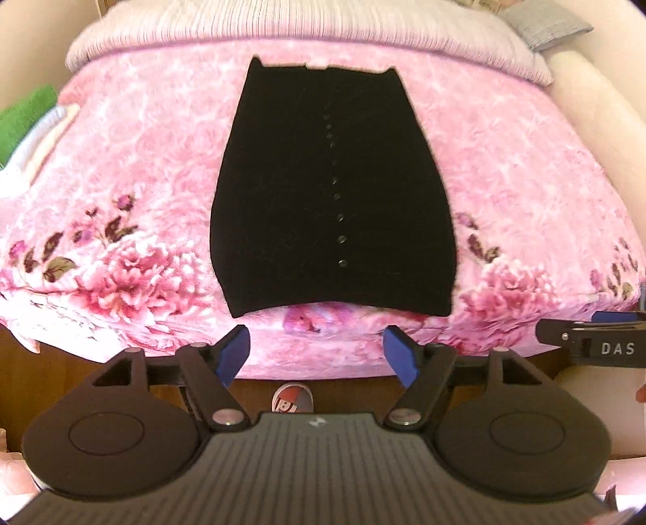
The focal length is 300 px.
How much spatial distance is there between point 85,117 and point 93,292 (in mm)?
523

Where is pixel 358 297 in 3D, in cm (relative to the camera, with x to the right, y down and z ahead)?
(4.6, 3.4, 40.4)

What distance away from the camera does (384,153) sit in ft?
1.769

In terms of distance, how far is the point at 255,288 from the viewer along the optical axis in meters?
0.400

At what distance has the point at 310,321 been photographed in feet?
1.361

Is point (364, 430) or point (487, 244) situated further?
point (487, 244)

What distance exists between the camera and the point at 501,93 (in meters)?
0.776

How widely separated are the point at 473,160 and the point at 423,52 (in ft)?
1.795

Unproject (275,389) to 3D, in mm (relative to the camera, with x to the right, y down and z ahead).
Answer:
(-129, 318, 792)

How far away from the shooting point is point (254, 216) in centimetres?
44.4

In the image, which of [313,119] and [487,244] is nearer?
[487,244]

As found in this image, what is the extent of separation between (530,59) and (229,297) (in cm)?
130.6

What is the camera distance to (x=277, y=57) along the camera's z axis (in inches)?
27.56

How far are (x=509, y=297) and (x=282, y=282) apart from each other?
0.366 metres

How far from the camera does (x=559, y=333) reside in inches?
11.13

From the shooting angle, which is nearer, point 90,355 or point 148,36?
point 90,355

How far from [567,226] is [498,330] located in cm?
32.5

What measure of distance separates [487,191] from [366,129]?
0.276m

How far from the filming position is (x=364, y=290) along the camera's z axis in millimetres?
409

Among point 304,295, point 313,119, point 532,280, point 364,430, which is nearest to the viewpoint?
point 364,430

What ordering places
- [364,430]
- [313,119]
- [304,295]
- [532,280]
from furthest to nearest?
[313,119]
[532,280]
[304,295]
[364,430]

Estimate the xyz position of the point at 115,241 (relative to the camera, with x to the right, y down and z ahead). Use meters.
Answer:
(-0.331, -0.049, 0.412)

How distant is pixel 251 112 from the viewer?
56.4cm
